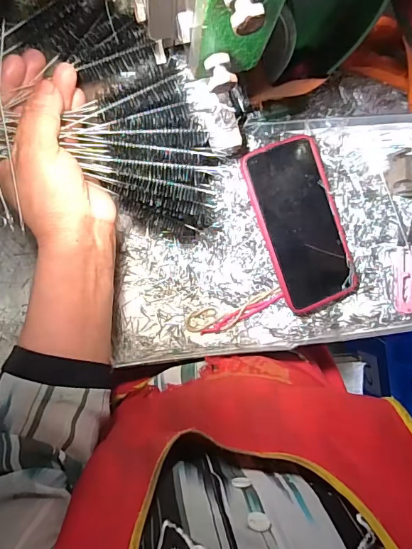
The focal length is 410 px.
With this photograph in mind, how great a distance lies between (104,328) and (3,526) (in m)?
0.139

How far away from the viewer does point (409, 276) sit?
431 millimetres

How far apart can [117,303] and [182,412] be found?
0.125m

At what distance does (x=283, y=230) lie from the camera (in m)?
0.396

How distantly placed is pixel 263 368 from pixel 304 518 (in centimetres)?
16.8

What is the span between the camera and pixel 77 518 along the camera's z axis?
24.5 centimetres

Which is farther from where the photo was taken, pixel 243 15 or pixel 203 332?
pixel 203 332

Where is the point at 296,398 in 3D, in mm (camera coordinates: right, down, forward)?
(68, 94, 313)

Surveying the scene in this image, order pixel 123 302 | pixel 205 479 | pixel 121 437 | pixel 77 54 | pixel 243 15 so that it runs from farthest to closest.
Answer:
pixel 123 302, pixel 121 437, pixel 77 54, pixel 205 479, pixel 243 15

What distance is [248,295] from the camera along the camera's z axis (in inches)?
16.30

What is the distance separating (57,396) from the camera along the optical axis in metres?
0.290

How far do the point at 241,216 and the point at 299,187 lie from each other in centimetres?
6.1

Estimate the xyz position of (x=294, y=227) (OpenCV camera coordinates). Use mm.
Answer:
(85, -45, 398)

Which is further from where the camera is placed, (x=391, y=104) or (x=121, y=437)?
(x=391, y=104)

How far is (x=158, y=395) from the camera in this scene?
373 millimetres

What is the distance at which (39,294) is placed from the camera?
288 millimetres

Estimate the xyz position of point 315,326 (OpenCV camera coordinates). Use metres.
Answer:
(0.112, 0.053, 0.424)

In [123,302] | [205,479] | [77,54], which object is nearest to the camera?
[205,479]

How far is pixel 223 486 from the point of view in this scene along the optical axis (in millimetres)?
263

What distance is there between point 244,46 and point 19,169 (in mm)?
161

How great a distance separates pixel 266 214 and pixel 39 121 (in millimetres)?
208

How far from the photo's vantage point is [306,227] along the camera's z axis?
1.315 ft

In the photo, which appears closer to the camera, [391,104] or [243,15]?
[243,15]
